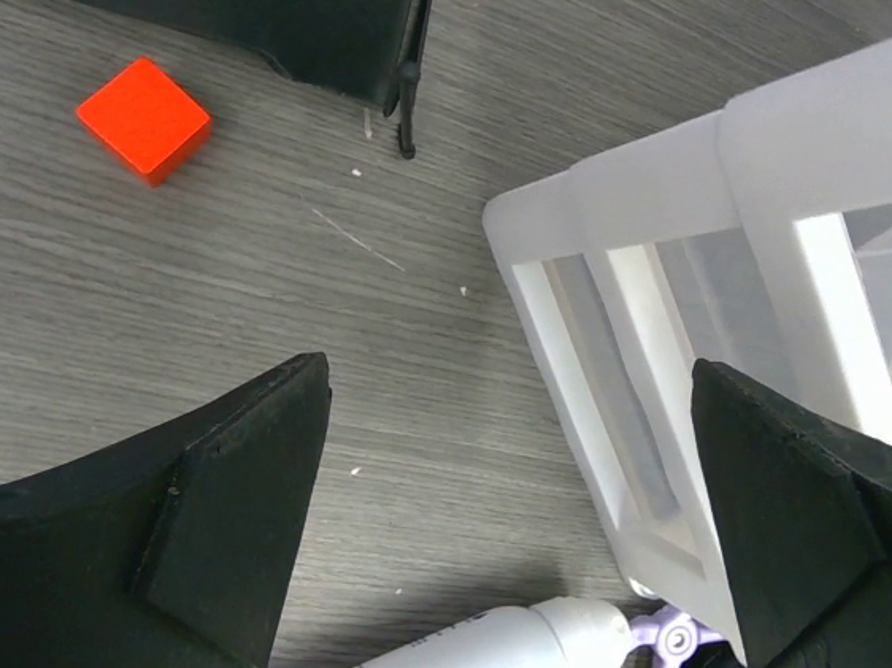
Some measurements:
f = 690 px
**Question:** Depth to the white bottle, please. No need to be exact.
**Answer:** Approximately 22 cm.

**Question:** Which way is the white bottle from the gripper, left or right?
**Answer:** Right.

